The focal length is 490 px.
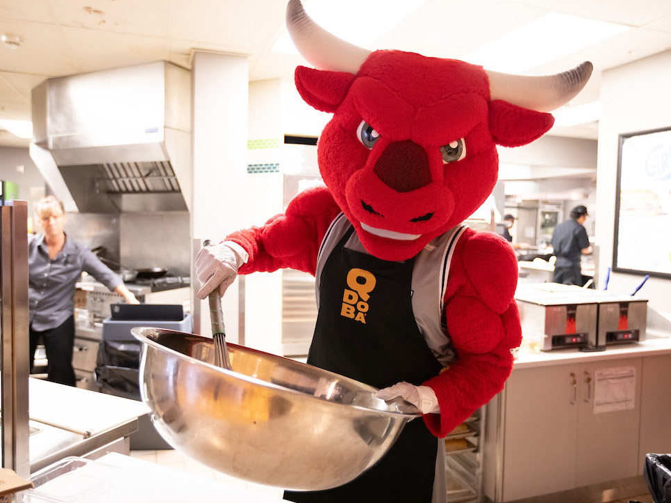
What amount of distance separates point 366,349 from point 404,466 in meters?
0.32

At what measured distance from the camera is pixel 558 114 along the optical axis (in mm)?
5678

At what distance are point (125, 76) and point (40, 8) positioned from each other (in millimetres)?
1110

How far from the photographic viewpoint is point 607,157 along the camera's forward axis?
3.96m

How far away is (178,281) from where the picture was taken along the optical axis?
439 centimetres

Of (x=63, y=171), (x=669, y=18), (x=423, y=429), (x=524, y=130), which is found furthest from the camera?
(x=63, y=171)

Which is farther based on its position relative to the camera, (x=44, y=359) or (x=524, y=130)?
(x=44, y=359)

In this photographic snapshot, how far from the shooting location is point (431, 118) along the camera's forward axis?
974 millimetres

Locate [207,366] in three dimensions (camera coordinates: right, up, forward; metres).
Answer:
(-0.17, -0.15, 0.65)

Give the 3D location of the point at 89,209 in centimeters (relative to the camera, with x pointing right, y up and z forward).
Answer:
(-262, 45, 521)

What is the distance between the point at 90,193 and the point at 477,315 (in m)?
5.01

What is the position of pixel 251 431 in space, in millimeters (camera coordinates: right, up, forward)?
(-115, -247, 673)

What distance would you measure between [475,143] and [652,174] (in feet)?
10.8

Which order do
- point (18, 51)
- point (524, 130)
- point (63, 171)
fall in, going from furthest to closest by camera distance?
point (63, 171) > point (18, 51) > point (524, 130)

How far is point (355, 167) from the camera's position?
1049mm

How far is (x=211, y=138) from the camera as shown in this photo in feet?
12.6

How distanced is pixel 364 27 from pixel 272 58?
3.04 feet

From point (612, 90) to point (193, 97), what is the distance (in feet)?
11.0

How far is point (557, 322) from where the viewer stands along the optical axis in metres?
2.61

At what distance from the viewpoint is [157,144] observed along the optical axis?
155 inches

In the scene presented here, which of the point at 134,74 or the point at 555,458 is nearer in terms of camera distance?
the point at 555,458

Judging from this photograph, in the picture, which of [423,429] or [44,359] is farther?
[44,359]

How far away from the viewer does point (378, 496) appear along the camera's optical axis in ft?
4.03
